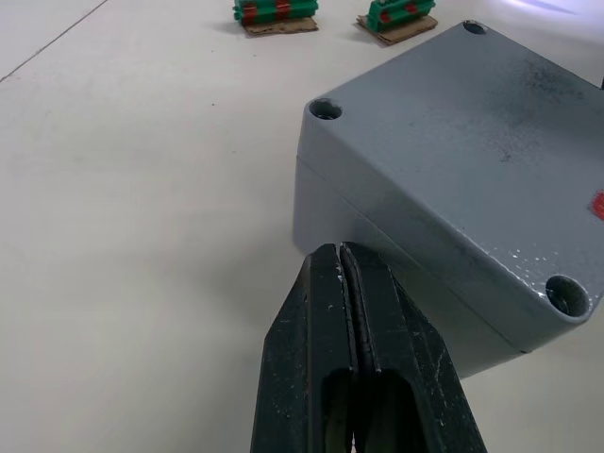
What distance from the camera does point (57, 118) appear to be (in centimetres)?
15.9

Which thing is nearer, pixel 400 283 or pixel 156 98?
pixel 400 283

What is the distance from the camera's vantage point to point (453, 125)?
0.292ft

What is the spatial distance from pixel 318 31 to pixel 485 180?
0.175m

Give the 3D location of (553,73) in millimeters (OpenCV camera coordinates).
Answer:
(74, -45, 107)

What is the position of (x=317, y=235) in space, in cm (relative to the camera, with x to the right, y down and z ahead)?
(0.5, 0.3, 10.9)

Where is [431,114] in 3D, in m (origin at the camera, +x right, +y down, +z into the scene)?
(0.032, -0.027, 0.090)

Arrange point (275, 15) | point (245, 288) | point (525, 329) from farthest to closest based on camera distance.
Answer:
point (275, 15) > point (245, 288) > point (525, 329)

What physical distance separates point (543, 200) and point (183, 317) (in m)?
0.100

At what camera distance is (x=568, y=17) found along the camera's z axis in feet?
0.861

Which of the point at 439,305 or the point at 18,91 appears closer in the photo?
the point at 439,305

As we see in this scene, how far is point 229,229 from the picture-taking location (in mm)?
132

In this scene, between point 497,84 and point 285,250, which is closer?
point 497,84

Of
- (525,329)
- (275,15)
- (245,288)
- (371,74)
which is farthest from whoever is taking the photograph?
(275,15)

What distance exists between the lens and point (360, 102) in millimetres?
90

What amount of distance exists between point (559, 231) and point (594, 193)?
0.017 meters

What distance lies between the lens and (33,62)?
17.8 cm

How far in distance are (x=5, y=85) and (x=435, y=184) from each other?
195 mm

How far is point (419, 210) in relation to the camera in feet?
0.250

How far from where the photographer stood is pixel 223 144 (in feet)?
0.511

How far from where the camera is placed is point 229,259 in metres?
0.126

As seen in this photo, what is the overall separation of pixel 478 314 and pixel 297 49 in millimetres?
176

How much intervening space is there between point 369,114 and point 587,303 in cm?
5.7
